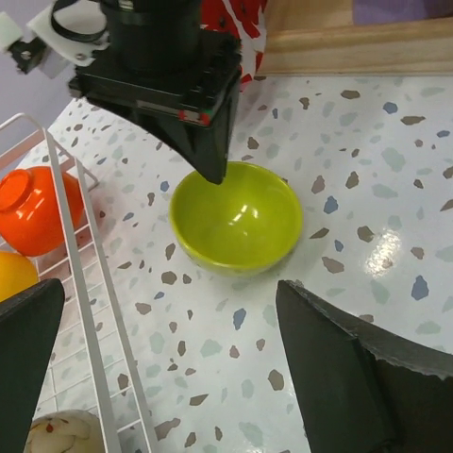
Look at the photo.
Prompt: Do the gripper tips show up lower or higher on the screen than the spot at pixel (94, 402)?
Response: Higher

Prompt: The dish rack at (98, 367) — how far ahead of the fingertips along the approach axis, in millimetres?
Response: 16 millimetres

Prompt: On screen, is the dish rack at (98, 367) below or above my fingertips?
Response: Below

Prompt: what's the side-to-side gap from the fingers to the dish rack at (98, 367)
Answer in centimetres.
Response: Left by 5.4 centimetres

